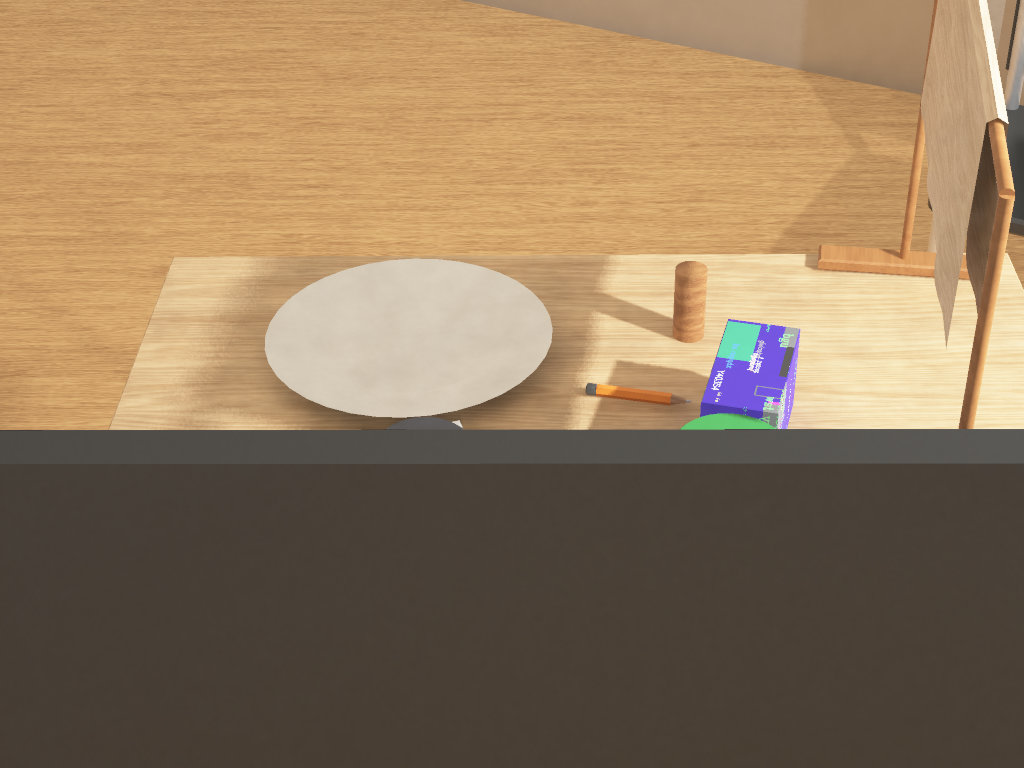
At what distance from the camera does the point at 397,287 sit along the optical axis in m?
1.533

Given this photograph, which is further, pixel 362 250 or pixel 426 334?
pixel 362 250

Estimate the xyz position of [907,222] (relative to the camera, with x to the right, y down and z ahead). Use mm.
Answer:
(371, -152, 1529)

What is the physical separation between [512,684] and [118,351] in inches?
103.97

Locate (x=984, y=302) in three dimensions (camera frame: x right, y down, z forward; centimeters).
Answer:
(27.4, -4.7, 94.7)

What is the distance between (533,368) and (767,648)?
0.798 metres

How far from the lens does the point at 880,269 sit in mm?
1550

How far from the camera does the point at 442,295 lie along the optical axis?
1525 millimetres

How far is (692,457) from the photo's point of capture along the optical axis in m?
0.572

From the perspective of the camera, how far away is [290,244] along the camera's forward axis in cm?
347.9

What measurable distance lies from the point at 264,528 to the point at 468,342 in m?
0.879

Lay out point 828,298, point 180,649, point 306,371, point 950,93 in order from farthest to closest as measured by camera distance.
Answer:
point 828,298 → point 306,371 → point 950,93 → point 180,649

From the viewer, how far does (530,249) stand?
135.54 inches

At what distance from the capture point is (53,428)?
2955 mm

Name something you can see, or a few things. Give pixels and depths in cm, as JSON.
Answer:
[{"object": "cylinder", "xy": [689, 301], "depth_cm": 144.1}]

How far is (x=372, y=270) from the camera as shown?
5.076 ft

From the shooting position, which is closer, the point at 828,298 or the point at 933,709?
the point at 933,709

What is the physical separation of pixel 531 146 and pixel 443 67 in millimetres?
506
